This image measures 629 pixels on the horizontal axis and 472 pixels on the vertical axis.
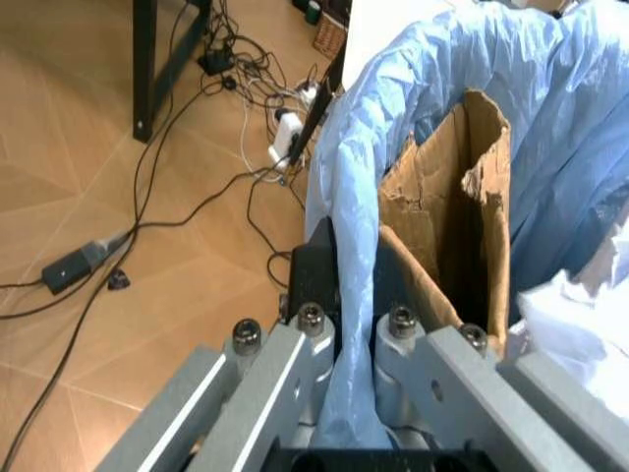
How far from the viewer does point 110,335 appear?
2.641 ft

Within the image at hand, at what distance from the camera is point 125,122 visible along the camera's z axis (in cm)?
114.8

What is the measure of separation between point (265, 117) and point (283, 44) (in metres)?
0.613

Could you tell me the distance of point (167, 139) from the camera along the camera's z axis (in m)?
1.191

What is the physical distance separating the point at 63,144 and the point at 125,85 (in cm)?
32.5

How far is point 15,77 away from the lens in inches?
41.61

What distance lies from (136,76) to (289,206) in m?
0.613

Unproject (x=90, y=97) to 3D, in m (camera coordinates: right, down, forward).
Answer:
(-0.808, -0.384, 1.141)

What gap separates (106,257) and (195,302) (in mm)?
256

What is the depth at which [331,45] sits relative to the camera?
2.006 meters

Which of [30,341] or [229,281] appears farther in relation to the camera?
[229,281]

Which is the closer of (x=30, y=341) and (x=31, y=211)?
(x=30, y=341)

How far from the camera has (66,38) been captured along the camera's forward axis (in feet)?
4.039

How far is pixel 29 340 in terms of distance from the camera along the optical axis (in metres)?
0.735

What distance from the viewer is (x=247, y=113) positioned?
1.448m

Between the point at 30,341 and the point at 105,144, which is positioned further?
the point at 105,144

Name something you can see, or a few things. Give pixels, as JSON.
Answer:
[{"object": "crushed brown carton", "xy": [447, 216]}]

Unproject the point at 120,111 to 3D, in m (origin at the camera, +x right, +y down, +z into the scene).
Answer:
(-0.714, -0.353, 1.163)
